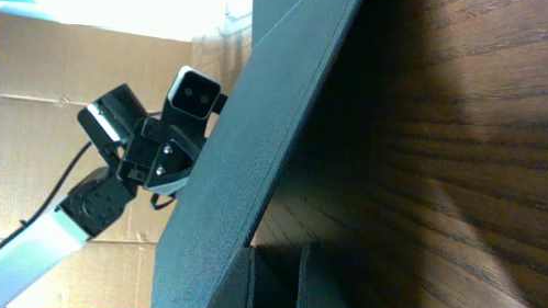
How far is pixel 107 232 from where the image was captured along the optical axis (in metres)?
0.994

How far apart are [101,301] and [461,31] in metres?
1.178

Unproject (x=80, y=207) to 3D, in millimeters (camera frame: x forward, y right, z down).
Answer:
(387, -217, 60)

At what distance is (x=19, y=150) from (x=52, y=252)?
2.270 ft

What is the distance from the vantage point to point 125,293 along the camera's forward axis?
1.037 m

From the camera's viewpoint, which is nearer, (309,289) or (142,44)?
(309,289)

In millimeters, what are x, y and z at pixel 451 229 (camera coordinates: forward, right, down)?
(98, 47, 20)

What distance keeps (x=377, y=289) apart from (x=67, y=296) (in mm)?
1121

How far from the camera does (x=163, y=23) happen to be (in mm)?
921

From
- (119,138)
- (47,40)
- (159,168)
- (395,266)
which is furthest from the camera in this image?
(47,40)

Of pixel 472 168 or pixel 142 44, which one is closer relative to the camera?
pixel 472 168

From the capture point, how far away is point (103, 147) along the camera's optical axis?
392mm

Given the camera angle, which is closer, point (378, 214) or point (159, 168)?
point (378, 214)

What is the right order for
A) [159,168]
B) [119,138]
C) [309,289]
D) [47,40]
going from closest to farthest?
[309,289] → [159,168] → [119,138] → [47,40]

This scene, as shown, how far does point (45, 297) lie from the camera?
0.968 meters

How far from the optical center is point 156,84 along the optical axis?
100.5cm

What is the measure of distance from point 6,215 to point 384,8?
112.5 cm

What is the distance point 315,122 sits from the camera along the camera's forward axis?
183 mm

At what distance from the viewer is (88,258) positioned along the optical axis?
98.7cm

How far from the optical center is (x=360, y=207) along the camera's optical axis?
143mm

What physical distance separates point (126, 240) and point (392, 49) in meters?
1.046

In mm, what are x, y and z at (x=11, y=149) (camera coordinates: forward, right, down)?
(909, -707, -12)

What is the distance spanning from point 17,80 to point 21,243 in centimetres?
71.9
